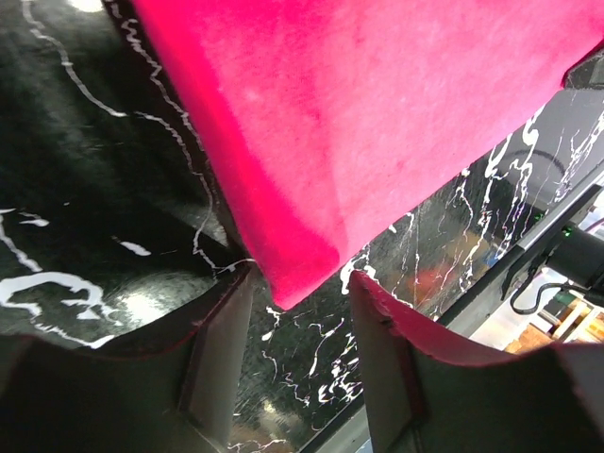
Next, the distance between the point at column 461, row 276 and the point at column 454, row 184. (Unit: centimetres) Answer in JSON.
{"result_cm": 15.3}
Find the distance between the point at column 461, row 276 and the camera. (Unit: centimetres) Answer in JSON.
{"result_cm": 34.9}
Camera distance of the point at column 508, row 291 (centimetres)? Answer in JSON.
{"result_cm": 47.6}
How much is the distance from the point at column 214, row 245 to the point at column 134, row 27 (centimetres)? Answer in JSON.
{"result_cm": 7.3}
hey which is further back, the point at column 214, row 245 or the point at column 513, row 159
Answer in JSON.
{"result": "point at column 513, row 159"}
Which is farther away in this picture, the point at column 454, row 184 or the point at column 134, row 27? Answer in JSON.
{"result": "point at column 454, row 184"}
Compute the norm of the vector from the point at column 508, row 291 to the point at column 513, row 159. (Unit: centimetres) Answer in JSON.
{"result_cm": 27.2}
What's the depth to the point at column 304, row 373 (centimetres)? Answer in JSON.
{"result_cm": 24.3}
